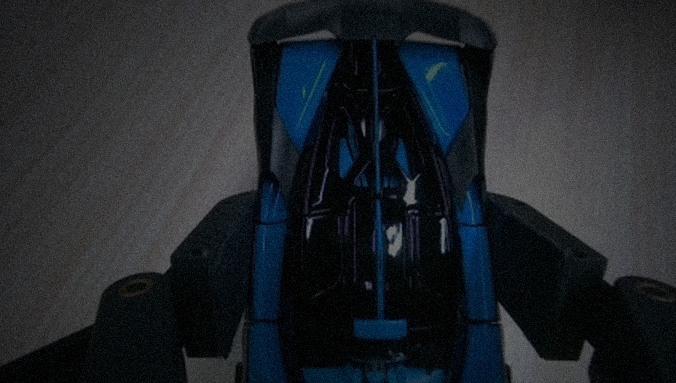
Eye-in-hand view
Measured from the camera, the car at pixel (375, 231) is 2.9 inches away.
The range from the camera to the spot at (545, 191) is 5.8 inches.
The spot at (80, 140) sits 6.8 inches from the camera.
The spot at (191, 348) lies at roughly 2.7 inches from the camera.
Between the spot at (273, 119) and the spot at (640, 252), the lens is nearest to the spot at (273, 119).
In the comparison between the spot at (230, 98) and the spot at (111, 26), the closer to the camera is the spot at (230, 98).
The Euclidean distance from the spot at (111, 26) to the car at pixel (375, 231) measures 8.9 inches.
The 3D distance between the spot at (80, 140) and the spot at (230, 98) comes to 3.1 inches.
